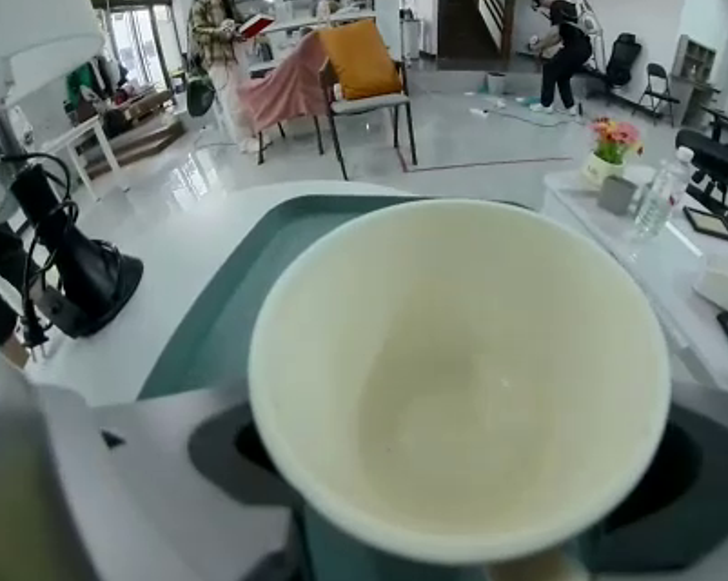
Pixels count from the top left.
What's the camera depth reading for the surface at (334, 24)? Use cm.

216 centimeters

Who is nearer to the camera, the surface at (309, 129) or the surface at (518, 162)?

the surface at (518, 162)

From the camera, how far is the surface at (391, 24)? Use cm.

214 centimeters

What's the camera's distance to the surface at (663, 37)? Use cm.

114 centimeters

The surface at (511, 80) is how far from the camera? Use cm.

259 centimeters

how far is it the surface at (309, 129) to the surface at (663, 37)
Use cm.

474 centimeters

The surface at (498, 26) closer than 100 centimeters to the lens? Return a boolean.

false

